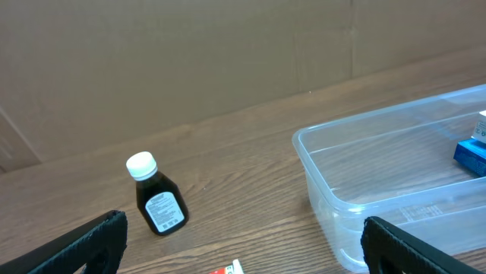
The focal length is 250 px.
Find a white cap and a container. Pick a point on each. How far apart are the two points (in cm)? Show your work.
White cap: at (140, 163), depth: about 27.6 cm
Container: at (383, 171), depth: about 33.2 cm
Difference across the image: about 30.6 cm
Depth difference = 33.2 - 27.6 = 5.6 cm
Straight-line distance = sqrt(difference across the image^2 + depth difference^2) = sqrt(30.6^2 + 5.6^2) = 31.1 cm
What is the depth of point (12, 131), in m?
0.55
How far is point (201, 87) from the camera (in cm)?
57.8
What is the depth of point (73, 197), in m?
0.44
